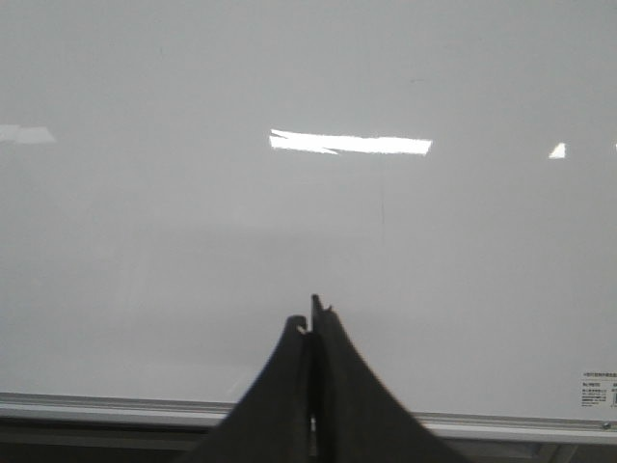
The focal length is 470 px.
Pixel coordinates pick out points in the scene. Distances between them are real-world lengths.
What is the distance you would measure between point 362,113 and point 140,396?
267 millimetres

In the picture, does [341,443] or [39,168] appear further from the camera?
[39,168]

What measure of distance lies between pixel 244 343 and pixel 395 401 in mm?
291

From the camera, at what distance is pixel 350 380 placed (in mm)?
82

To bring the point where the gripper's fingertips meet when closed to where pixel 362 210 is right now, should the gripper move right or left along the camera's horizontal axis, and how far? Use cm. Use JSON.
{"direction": "right", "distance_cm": 3.9}

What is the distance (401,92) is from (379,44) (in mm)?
37

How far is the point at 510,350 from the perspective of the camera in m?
0.35

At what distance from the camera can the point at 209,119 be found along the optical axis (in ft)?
1.14

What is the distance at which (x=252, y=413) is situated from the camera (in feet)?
0.24

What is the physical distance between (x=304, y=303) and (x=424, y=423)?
0.13 meters

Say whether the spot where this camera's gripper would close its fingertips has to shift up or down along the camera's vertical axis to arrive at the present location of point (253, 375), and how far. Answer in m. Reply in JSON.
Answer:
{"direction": "down", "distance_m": 0.084}

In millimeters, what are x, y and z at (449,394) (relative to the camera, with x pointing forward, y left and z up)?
(355, -107, -130)

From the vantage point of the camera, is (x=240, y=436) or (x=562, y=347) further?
(x=562, y=347)

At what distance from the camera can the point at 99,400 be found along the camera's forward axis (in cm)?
36.1

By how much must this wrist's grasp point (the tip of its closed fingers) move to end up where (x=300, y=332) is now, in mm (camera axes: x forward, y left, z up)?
(-15, 4, 8)

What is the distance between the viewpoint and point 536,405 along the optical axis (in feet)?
1.17

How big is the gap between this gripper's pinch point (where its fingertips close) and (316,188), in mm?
238

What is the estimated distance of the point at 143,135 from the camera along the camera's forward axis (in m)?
0.35

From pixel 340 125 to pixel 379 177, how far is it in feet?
0.15

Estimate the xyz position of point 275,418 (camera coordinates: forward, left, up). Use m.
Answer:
(0.072, 0.005, -0.030)

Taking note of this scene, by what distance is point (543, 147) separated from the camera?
1.124ft

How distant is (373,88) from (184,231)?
6.80 inches

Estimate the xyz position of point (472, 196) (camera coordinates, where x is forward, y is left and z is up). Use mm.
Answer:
(346, -121, 17)

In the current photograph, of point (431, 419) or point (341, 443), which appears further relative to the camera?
point (431, 419)

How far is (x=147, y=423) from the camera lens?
1.175 ft
